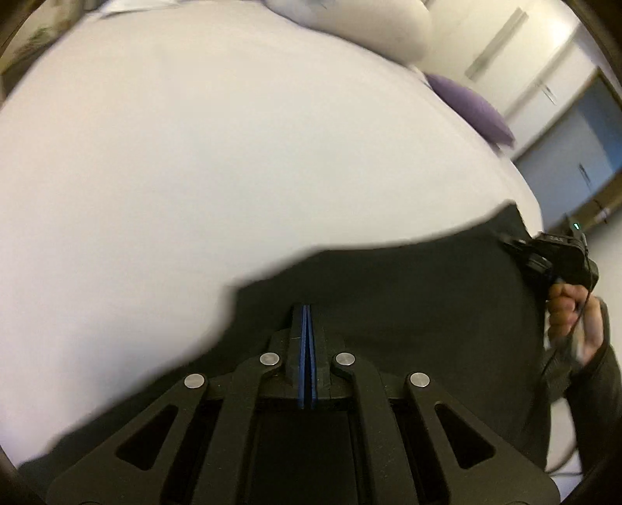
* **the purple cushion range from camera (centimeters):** 58.1
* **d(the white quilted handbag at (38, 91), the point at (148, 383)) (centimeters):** not visible
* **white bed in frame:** yes
